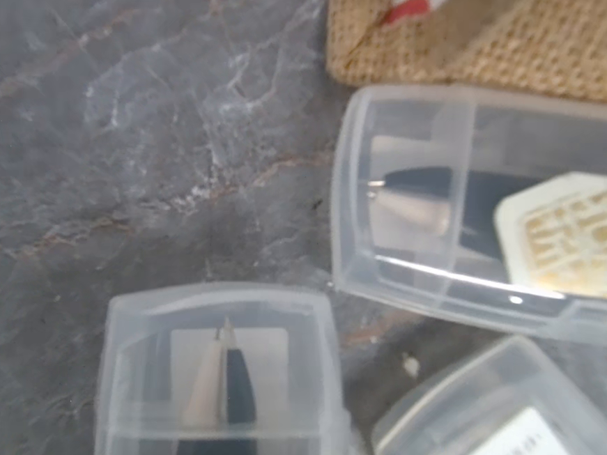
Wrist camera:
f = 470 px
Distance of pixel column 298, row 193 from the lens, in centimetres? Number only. 11.2
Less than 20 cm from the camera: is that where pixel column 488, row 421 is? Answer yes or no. Yes.
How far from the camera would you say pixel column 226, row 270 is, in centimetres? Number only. 10.8
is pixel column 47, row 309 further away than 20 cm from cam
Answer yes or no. No.
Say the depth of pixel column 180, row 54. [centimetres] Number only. 10.9
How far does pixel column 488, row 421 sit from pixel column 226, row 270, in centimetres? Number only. 6.1
